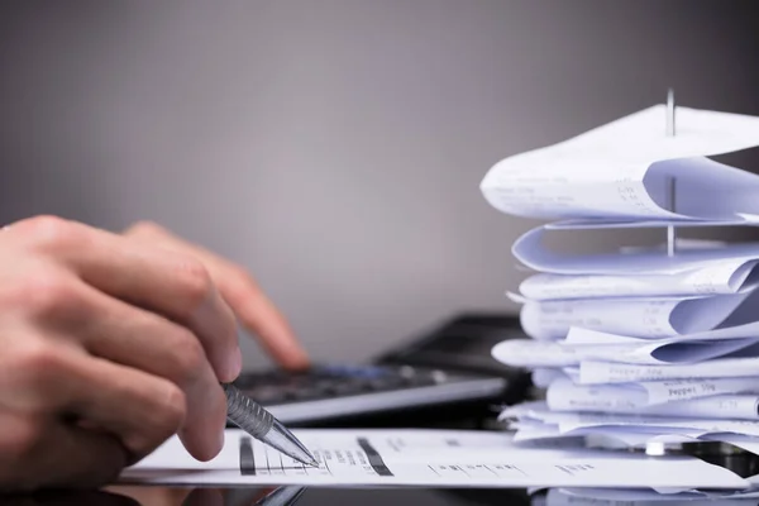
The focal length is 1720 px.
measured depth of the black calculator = 786 millimetres
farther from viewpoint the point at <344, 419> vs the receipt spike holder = The point at <344, 419>
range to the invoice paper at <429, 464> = 580 millimetres
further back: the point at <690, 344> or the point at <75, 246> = The point at <690, 344>
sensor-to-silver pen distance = 561 millimetres
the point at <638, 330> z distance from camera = 595 millimetres
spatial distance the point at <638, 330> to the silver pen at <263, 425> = 135 millimetres
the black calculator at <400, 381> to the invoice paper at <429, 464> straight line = 206 millimetres
